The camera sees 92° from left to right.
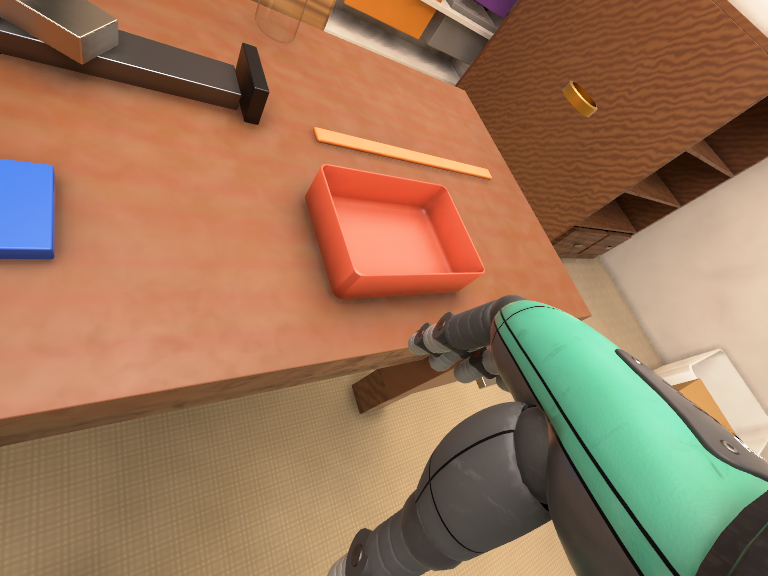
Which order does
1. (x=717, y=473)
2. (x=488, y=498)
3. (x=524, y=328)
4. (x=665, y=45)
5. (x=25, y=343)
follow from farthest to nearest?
(x=665, y=45)
(x=25, y=343)
(x=524, y=328)
(x=488, y=498)
(x=717, y=473)

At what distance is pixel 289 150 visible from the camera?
522 millimetres

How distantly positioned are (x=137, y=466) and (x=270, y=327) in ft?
2.58

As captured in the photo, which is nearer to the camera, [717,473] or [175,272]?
[717,473]

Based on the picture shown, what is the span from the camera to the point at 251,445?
40.42 inches

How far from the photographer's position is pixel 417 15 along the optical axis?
241.1 cm

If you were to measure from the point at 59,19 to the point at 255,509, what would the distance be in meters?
1.03

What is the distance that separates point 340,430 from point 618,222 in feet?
7.75

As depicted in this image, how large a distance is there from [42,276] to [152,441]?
2.589 ft

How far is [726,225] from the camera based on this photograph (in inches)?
92.90

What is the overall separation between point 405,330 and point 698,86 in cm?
203.3

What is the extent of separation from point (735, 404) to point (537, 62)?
2.47 meters

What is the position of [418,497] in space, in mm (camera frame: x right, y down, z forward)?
(10, 61, 108)

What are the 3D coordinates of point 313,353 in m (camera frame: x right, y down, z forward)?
(-0.074, 0.069, 0.390)

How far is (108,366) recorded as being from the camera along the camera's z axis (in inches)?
11.50

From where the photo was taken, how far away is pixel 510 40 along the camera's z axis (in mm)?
2379

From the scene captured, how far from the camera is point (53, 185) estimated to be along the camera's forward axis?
322 mm

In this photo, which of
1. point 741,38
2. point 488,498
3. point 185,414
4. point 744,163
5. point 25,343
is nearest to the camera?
point 488,498

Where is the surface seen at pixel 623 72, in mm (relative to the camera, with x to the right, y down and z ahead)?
(1211, -1090, 1875)

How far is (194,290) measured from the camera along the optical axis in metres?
0.36

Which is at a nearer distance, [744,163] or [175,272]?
[175,272]

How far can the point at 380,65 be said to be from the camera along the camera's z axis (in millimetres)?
803

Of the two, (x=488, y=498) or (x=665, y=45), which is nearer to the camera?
(x=488, y=498)
